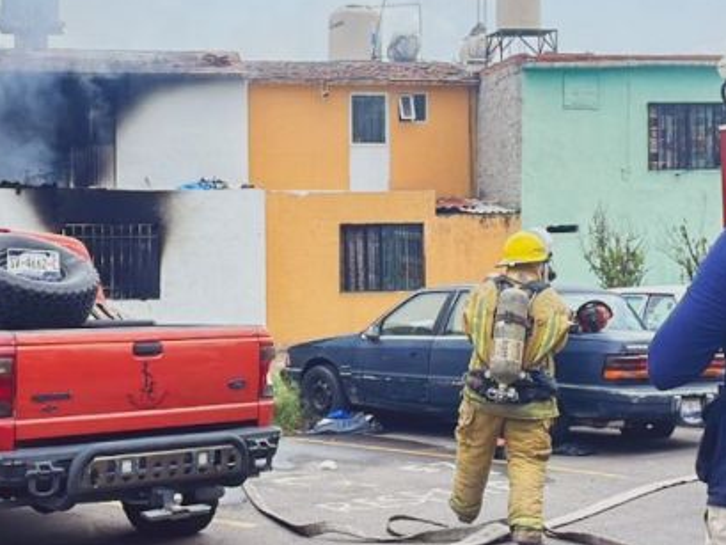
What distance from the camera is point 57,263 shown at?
6.91 meters

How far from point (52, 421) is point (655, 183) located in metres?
21.3

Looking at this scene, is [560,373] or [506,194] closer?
[560,373]

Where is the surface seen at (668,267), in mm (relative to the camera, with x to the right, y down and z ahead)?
(6333, -115, 26156)

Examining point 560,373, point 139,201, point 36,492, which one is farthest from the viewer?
point 139,201

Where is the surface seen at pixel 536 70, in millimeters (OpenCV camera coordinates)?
(3481, -4053, 25106)

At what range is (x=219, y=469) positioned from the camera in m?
6.50

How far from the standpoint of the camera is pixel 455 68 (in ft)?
87.7

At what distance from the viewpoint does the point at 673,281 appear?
87.3 ft

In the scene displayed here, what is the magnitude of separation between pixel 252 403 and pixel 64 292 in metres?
1.16

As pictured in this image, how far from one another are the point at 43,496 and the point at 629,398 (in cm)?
584

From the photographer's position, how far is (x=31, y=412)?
19.3ft

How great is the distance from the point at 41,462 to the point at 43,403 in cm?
28

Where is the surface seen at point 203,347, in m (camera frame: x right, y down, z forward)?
(-0.83, 0.39, 6.56)

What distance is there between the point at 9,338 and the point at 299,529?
2284 millimetres

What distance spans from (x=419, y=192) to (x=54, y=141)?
712 centimetres

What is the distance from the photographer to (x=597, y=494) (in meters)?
8.80

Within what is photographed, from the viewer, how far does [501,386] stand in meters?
6.93

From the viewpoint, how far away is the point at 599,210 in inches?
1002

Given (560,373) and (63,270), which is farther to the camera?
(560,373)

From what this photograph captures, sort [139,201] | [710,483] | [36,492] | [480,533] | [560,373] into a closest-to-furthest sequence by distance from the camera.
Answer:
[710,483] < [36,492] < [480,533] < [560,373] < [139,201]

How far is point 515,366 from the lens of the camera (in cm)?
690

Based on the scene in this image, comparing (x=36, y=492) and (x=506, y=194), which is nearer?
(x=36, y=492)
